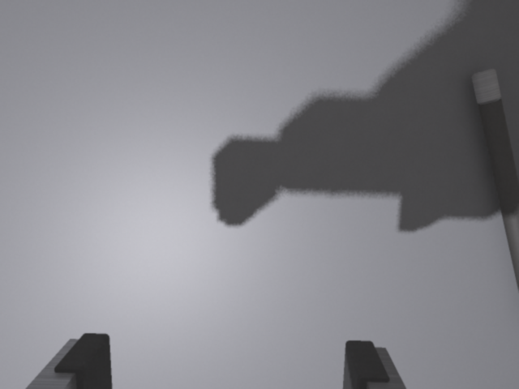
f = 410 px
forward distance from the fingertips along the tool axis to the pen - 0.075 meters
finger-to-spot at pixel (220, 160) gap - 0.099 meters
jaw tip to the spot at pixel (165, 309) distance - 0.098 meters
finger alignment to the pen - right 0.110 meters, up 0.051 meters
